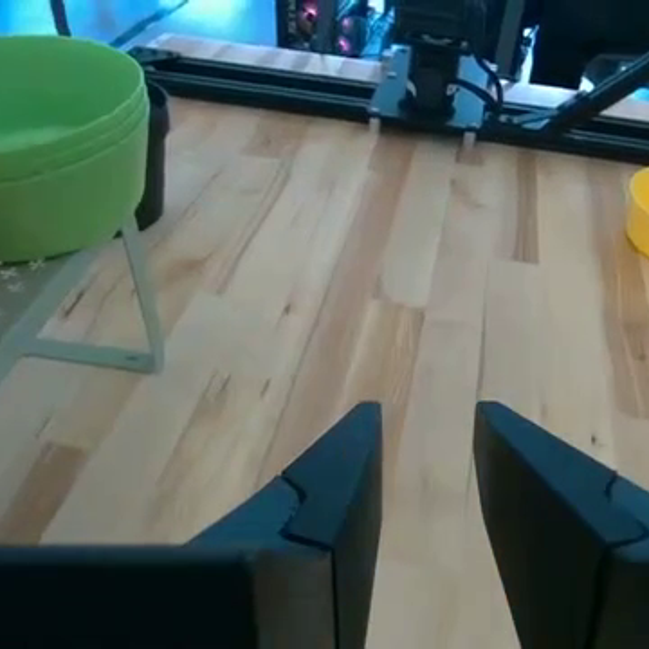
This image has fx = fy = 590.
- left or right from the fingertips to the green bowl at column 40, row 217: Left.
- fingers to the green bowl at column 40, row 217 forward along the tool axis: 133 mm.
